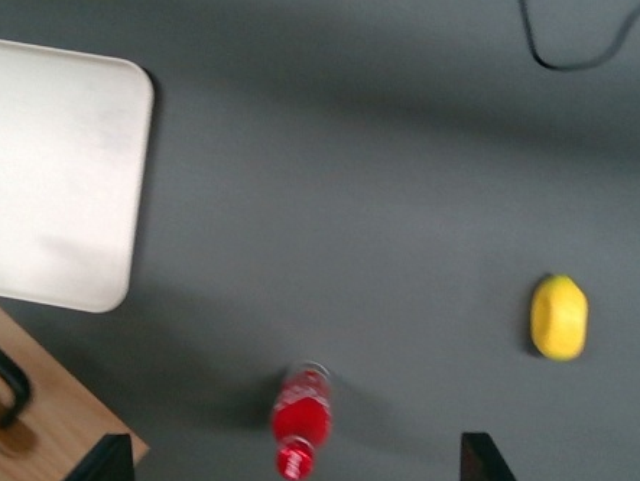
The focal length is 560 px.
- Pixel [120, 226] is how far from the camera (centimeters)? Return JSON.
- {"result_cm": 60}
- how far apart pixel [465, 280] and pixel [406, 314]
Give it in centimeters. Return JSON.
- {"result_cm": 7}
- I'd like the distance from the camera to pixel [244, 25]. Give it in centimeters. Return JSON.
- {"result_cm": 58}
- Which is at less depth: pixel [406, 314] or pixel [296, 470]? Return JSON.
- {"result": "pixel [296, 470]"}
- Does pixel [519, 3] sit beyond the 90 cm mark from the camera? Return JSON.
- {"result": false}
